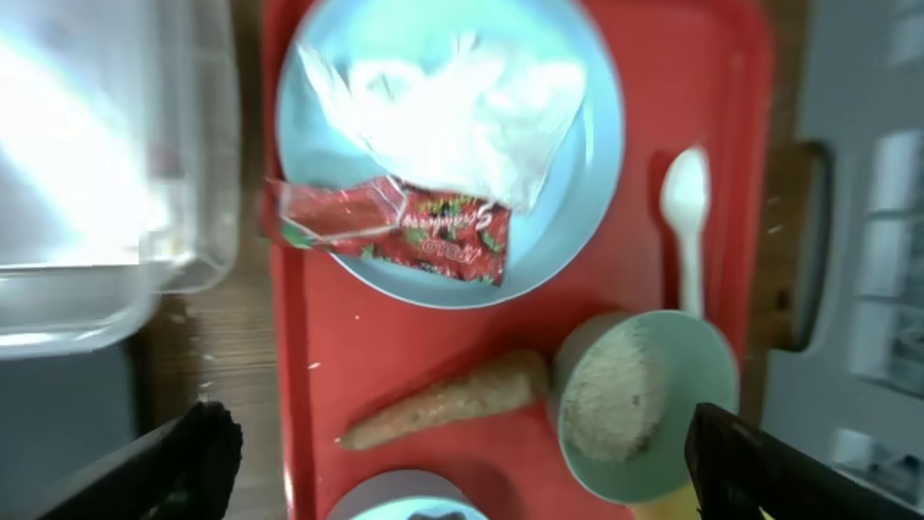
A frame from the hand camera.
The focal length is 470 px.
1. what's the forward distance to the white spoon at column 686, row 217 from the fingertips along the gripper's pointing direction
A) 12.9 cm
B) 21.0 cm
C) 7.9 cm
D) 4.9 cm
B)
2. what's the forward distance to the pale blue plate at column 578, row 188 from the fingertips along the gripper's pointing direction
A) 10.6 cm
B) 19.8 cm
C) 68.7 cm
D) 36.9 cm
B)
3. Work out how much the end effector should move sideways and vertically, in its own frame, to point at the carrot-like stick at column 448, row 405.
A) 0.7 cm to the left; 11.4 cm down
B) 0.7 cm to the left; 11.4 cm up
A)
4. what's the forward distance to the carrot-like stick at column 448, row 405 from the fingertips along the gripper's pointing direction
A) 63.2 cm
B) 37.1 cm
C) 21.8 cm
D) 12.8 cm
D)
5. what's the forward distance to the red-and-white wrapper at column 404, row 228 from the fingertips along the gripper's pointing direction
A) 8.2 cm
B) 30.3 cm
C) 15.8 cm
C)
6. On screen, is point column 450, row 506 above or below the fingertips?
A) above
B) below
B)
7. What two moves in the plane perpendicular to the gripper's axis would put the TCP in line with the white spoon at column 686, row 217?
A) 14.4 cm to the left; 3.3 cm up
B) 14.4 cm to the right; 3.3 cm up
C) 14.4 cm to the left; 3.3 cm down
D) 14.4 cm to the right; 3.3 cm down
D)
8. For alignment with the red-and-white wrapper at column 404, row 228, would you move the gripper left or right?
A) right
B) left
B)
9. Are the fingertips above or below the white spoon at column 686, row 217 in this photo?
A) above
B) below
B)
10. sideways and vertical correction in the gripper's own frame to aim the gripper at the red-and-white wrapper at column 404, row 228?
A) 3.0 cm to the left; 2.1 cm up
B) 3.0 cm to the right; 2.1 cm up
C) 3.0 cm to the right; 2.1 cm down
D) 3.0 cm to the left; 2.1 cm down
D)
